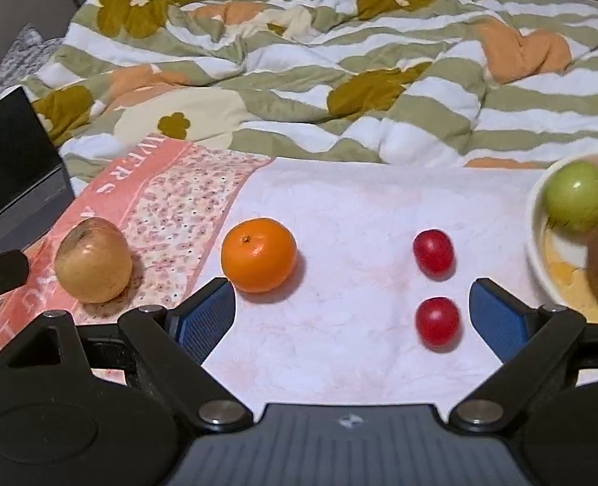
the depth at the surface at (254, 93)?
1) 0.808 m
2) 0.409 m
1
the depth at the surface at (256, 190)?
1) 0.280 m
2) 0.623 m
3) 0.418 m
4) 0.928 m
3
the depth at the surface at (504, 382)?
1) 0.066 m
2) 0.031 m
1
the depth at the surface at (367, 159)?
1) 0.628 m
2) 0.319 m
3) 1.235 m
1
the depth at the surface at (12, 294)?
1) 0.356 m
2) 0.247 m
1
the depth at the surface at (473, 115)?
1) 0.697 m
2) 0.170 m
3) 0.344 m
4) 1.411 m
1
